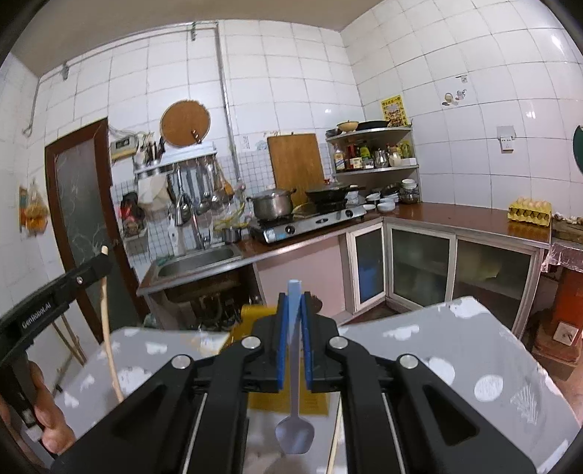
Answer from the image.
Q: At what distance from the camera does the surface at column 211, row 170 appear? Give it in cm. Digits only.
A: 146.1
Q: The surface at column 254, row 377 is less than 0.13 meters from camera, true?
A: Yes
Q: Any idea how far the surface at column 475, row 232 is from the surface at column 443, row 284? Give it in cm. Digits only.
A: 40.1
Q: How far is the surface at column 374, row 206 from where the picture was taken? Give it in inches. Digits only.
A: 67.9
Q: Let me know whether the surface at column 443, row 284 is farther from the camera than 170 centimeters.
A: No
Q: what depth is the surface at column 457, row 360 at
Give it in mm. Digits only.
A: 286
